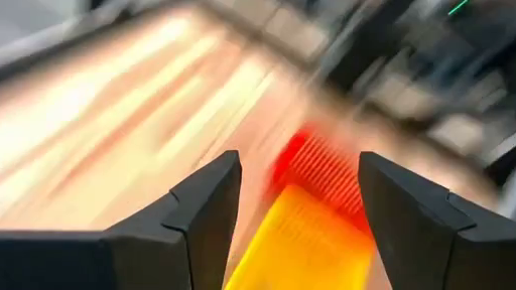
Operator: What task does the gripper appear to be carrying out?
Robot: Possibly moving towards or handling coloured containers
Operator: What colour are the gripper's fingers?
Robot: The gripper's fingers are black.
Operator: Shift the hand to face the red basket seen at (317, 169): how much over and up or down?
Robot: right by 5.1 cm and down by 18.0 cm
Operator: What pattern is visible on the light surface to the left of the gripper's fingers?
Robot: The surface shows blurred, lighter diagonal streaks.
